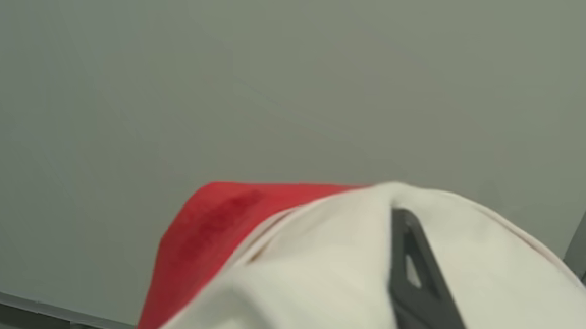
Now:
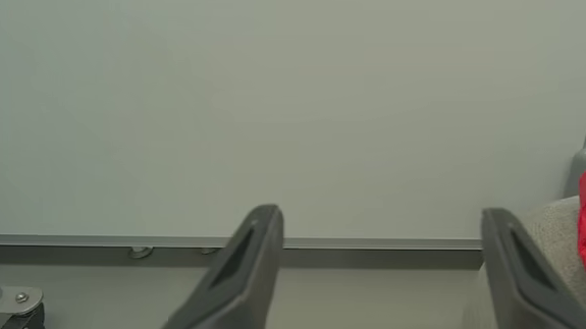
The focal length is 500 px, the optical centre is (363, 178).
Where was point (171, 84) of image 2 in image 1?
[161, 180]
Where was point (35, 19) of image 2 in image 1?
[50, 91]
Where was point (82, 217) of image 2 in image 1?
[28, 280]
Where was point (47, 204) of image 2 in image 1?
out of view
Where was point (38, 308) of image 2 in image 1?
out of view
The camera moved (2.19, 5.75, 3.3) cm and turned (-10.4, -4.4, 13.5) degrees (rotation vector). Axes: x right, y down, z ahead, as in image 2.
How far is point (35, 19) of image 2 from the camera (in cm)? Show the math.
In image 1: (50, 91)
Lens distortion: too large to triangulate
Estimated depth: about 56.6 cm
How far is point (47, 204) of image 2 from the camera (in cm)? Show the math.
In image 1: out of view, so can't triangulate
Estimated depth: about 71.3 cm
